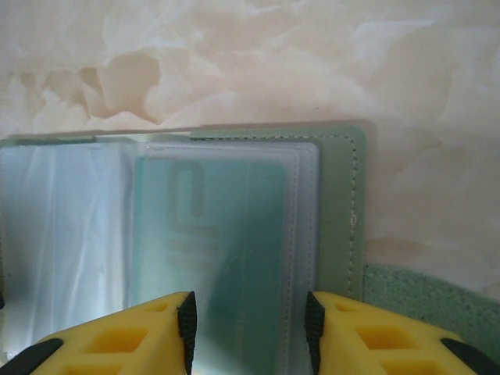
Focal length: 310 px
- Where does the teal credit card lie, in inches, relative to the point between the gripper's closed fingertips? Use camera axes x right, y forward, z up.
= [-0.6, 0.3, 1.1]
